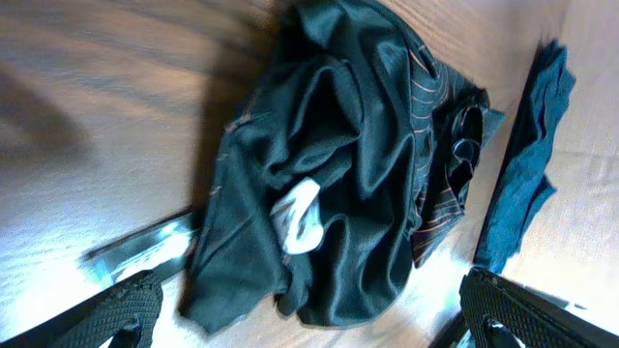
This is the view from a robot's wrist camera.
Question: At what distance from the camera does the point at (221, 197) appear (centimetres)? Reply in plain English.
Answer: Seen from the camera, the point at (221, 197) lies at a depth of 14.1 cm.

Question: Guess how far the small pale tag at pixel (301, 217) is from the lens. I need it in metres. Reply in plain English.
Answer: The depth of the small pale tag at pixel (301, 217) is 0.158 m.

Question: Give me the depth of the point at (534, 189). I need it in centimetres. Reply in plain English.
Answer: From where the picture was taken, the point at (534, 189) is about 77.9 cm away.

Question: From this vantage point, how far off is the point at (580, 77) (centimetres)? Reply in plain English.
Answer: From the viewpoint of this photo, the point at (580, 77) is 79.7 cm away.

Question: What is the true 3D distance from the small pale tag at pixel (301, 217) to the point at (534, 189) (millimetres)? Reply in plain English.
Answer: The Euclidean distance from the small pale tag at pixel (301, 217) to the point at (534, 189) measures 838 mm.

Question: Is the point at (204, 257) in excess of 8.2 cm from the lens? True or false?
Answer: true

